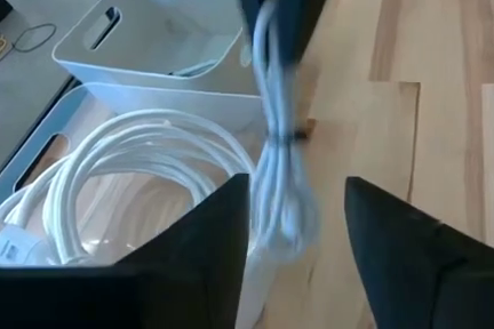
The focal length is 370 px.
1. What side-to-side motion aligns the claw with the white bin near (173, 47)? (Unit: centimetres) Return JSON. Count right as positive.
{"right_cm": -11.8}
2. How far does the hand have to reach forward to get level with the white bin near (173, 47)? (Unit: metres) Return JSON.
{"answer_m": 0.342}
